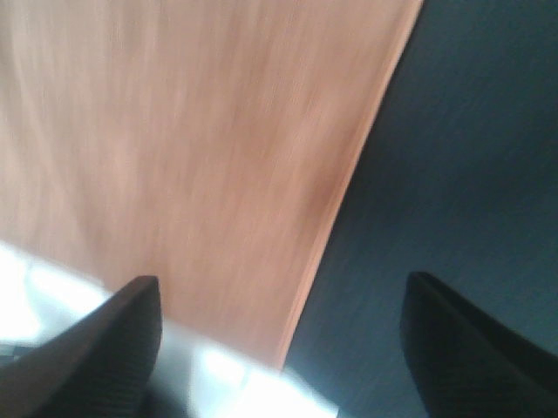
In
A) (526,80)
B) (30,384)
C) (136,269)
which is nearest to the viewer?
(30,384)

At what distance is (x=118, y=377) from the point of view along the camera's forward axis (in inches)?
3.66

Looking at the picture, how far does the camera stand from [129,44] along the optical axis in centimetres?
21.2

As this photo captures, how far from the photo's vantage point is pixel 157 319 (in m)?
0.118

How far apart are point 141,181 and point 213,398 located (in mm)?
138

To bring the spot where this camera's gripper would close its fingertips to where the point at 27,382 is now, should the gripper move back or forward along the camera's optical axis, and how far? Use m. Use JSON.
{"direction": "back", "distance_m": 0.052}

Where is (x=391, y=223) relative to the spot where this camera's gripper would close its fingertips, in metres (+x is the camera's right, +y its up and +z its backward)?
(0.053, 0.017, -0.087)

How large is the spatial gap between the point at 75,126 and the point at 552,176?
9.03 inches

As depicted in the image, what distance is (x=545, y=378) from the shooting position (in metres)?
0.071

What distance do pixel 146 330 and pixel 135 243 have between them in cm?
14.6

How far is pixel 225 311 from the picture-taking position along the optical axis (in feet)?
0.804

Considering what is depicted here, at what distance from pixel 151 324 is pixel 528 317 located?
17.8cm

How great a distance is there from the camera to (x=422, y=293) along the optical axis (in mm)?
104

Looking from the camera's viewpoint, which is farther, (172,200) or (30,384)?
(172,200)

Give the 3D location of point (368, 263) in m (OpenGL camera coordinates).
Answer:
(0.044, -0.034, -0.217)

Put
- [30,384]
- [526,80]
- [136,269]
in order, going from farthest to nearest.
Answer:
[136,269] > [526,80] > [30,384]

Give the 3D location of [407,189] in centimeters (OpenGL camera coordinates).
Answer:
(5.9, 0.2, -20.1)

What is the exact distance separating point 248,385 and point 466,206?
159mm

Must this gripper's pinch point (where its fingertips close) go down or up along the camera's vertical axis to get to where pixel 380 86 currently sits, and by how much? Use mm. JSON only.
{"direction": "up", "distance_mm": 78}

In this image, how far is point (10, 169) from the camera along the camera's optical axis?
25.0 cm

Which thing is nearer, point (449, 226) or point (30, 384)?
point (30, 384)

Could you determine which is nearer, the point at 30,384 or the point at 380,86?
the point at 30,384

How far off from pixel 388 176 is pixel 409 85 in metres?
0.041

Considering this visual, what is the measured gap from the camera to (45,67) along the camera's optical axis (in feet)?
0.742

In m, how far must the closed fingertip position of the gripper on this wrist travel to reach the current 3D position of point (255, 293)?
0.120

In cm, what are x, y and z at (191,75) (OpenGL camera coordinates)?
(-4.2, 5.7, -20.9)

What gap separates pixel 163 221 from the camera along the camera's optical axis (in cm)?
23.7
